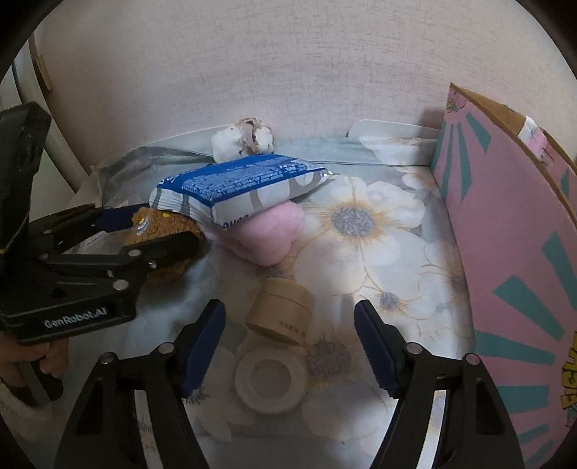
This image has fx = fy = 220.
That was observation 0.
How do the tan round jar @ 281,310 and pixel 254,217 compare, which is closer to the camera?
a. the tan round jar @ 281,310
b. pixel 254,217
a
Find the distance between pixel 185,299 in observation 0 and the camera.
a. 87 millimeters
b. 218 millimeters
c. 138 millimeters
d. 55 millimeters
c
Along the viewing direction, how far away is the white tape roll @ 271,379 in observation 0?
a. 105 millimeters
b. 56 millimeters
a
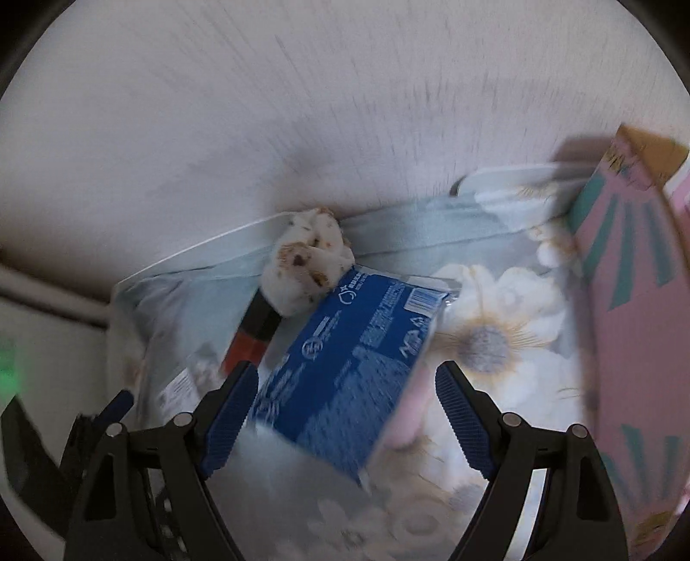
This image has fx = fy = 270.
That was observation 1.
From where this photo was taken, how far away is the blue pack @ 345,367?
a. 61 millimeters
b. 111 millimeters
b
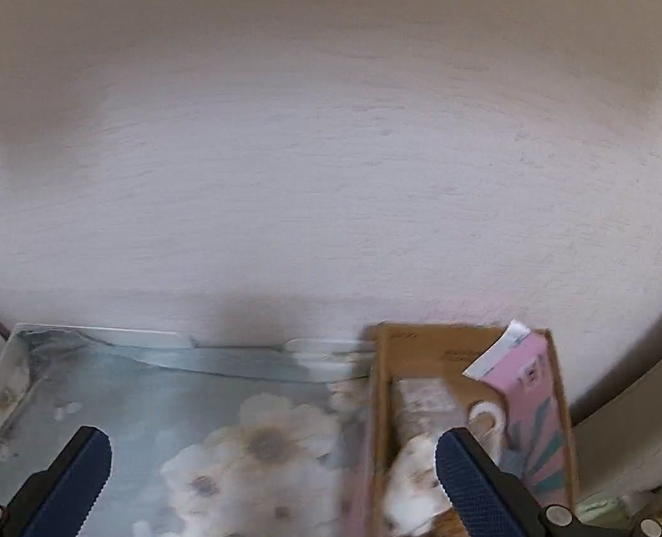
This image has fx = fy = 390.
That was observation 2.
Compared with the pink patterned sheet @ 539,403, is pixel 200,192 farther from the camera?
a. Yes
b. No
b
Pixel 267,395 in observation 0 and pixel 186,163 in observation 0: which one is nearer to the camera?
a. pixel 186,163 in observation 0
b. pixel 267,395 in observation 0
b
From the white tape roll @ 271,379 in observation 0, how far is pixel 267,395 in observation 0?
10 millimeters
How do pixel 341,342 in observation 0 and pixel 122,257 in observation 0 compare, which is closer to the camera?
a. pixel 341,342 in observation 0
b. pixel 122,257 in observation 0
b
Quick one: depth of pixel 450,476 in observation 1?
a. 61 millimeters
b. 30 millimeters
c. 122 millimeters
c
